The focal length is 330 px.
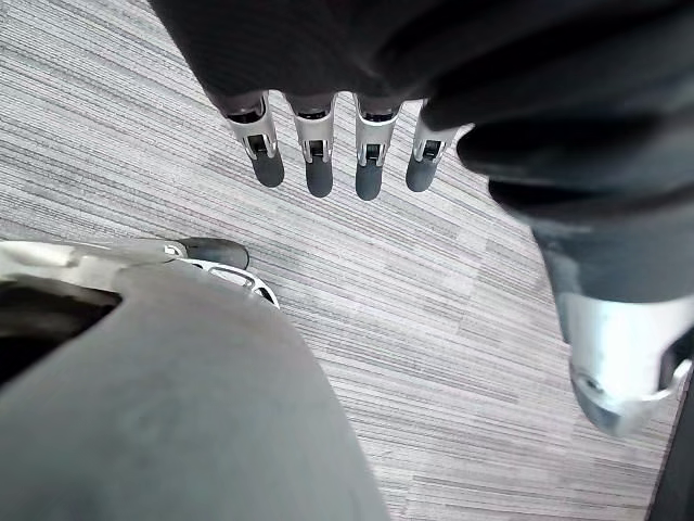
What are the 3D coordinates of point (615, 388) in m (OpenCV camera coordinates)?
(0.081, 0.037, 0.105)

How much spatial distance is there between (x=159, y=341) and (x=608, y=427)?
0.535 feet

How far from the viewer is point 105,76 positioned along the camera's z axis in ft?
1.67

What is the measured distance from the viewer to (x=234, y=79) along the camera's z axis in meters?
0.08

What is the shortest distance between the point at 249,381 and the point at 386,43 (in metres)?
0.10

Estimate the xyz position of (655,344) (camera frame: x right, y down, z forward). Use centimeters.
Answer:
(7.8, 2.0, 8.8)

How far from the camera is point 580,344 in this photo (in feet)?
0.32

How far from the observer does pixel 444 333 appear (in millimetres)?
746

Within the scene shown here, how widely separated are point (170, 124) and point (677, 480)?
162.6 cm

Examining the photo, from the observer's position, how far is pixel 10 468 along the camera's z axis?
0.209ft

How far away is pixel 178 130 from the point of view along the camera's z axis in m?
0.54

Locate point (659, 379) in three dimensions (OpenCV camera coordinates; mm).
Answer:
(89, 32, 98)

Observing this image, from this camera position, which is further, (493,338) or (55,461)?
(493,338)

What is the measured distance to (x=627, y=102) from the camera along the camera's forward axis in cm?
5.0

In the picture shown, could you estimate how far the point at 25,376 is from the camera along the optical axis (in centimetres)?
8.8

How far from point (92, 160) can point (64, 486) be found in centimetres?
60.6

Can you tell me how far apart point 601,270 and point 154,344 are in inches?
5.19

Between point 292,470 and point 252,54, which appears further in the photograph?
point 292,470

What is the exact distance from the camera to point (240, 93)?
0.278ft

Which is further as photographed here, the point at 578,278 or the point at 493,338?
the point at 493,338

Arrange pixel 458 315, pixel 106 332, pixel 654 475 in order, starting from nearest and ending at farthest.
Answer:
pixel 106 332 < pixel 458 315 < pixel 654 475

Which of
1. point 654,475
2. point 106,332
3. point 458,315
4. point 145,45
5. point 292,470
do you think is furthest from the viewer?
point 654,475

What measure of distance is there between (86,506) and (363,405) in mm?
674
